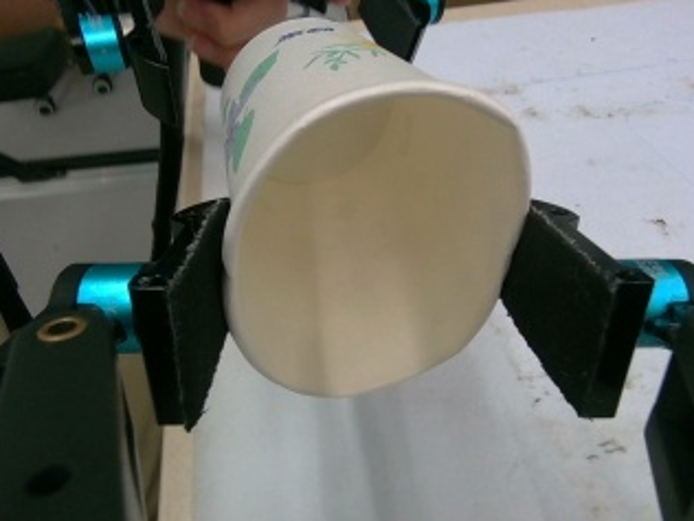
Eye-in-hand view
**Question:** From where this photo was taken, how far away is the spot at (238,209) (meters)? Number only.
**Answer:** 0.076

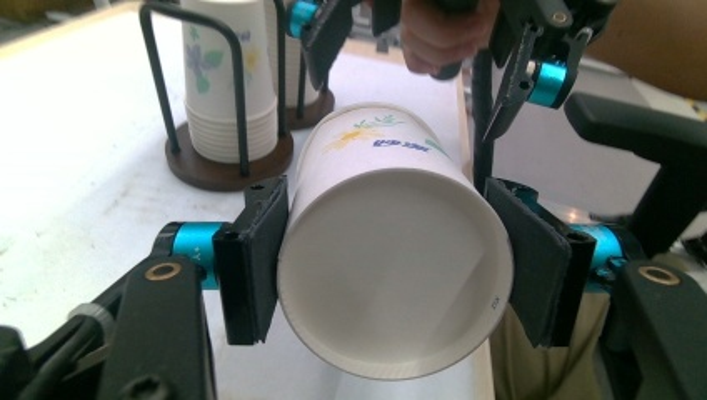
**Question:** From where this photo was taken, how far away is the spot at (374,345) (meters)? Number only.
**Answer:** 0.084

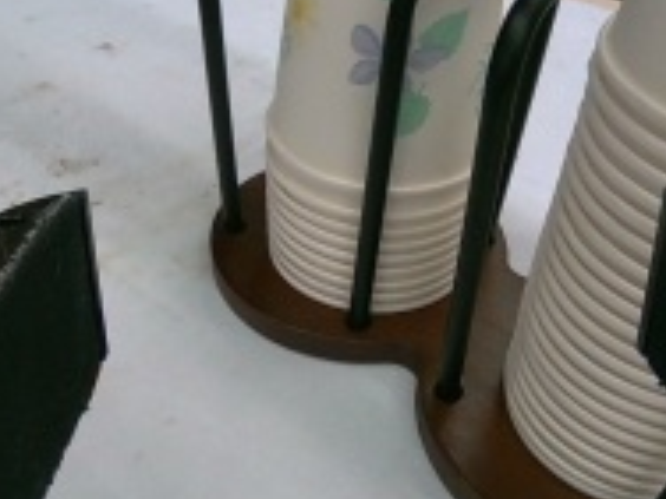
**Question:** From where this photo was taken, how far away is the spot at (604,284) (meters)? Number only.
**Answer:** 0.167

